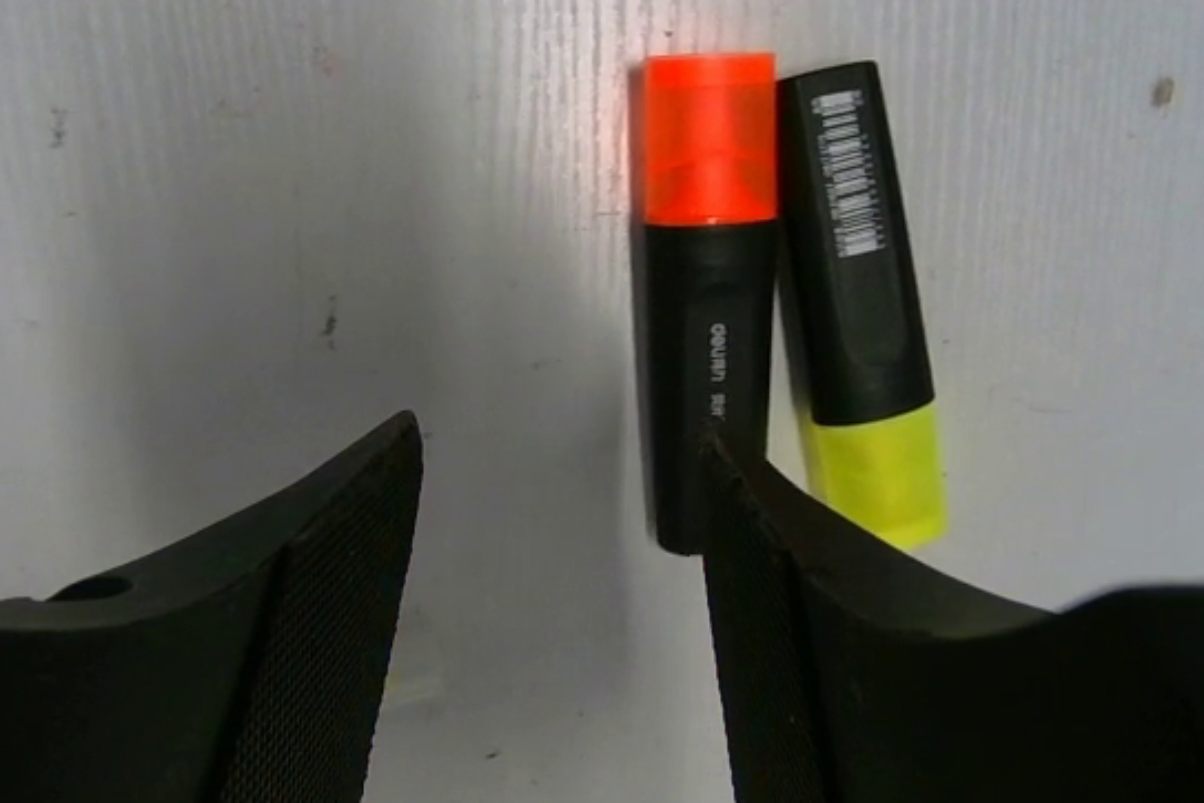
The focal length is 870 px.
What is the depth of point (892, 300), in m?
0.180
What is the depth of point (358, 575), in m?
0.111
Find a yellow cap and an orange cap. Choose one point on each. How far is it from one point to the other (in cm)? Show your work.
Yellow cap: at (874, 471), depth ≈ 18.7 cm
Orange cap: at (708, 103), depth ≈ 16.5 cm
Gap in the image plane ≈ 8.3 cm
Depth gap = 18.7 - 16.5 = 2.2 cm
Straight-line distance = sqrt(gap in the image plane^2 + depth gap^2) = sqrt(8.3^2 + 2.2^2) = 8.6 cm
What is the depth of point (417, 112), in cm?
17.2
